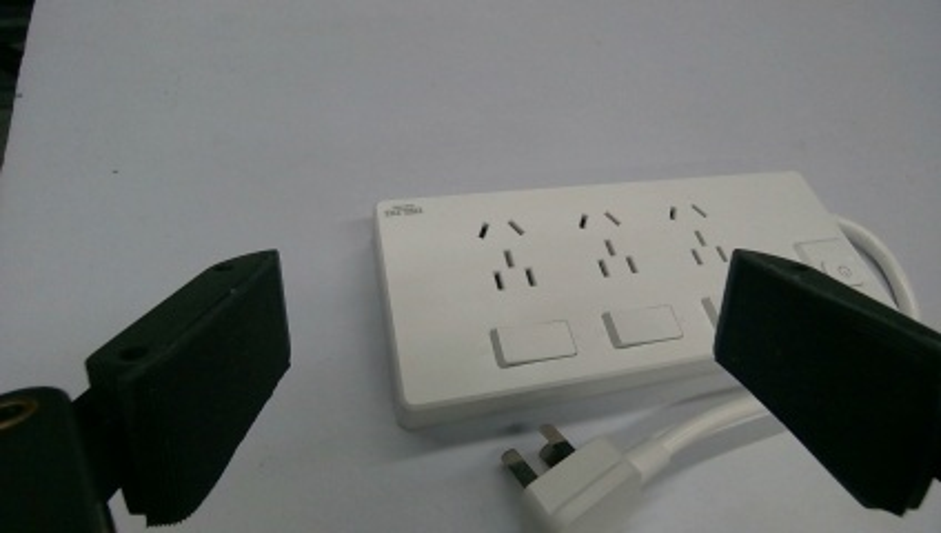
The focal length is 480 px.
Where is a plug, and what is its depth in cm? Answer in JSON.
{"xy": [580, 498], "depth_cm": 13.6}
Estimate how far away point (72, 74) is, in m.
0.238
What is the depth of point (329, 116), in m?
0.249
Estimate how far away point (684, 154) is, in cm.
27.3
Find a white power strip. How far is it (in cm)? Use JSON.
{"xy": [553, 283], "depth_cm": 18.5}
